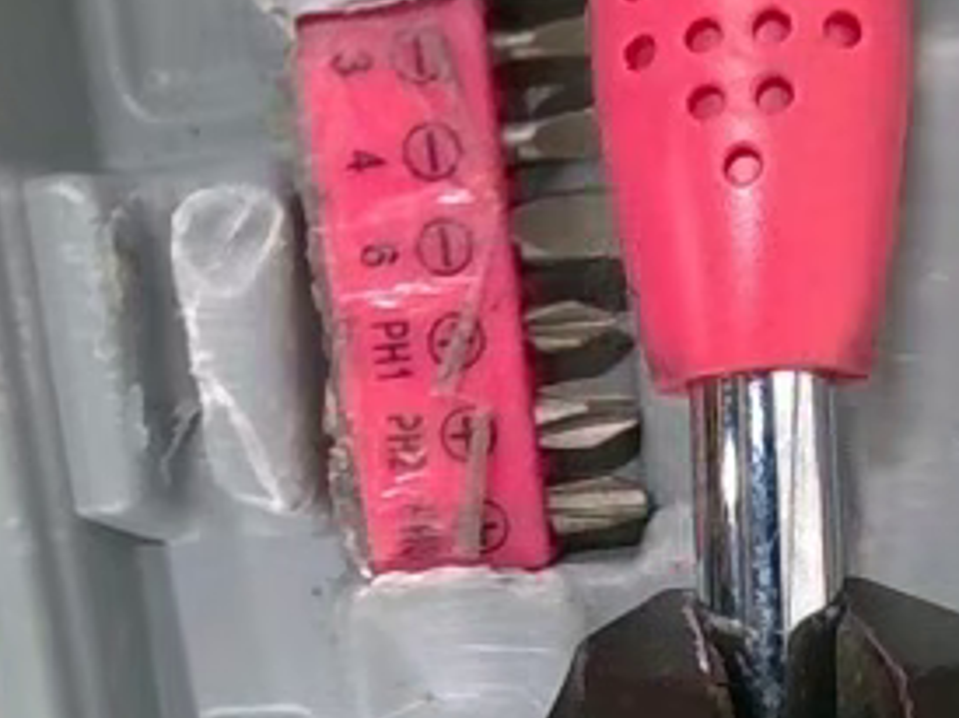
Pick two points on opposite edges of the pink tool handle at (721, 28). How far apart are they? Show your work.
Real size: about 2.1 cm
Edge pixels: (596, 34), (908, 21)
Size in the image = sqrt((908 - 596)^2 + (34 - 21)^2) = 312 px
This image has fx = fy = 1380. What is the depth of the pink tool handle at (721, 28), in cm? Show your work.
Depth = focal length * real size / size in the image = 1380 * 2.1 / 312 = 9.3 cm
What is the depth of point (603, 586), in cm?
11.7
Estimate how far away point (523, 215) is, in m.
0.114
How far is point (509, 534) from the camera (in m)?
0.117
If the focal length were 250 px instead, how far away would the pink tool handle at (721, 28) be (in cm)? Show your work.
Depth = focal length * real size / size in the image = 250 * 2.1 / 312 = 1.7 cm
